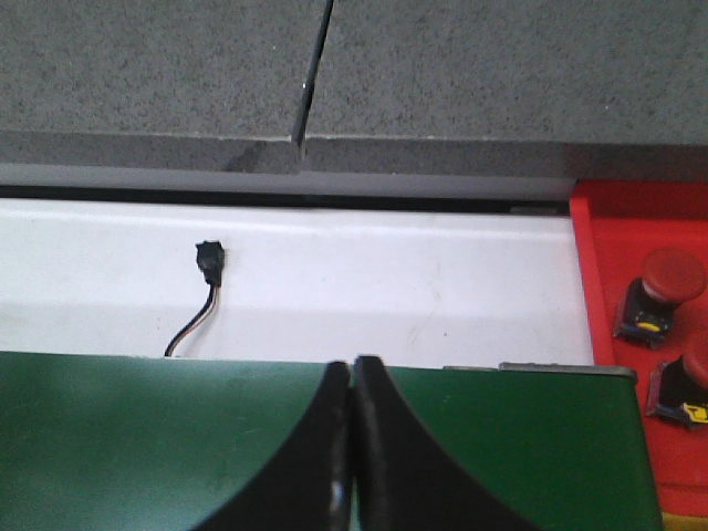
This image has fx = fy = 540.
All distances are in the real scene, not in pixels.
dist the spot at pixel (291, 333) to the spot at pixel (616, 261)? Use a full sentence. The distance of the spot at pixel (291, 333) from the spot at pixel (616, 261) is about 26.3 cm.
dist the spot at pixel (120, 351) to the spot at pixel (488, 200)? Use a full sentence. The distance of the spot at pixel (120, 351) from the spot at pixel (488, 200) is about 33.1 cm.
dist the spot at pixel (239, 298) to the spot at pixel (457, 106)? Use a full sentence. The distance of the spot at pixel (239, 298) from the spot at pixel (457, 106) is about 23.0 cm.
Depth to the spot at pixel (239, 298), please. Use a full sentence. The spot at pixel (239, 298) appears at a camera distance of 44.7 cm.
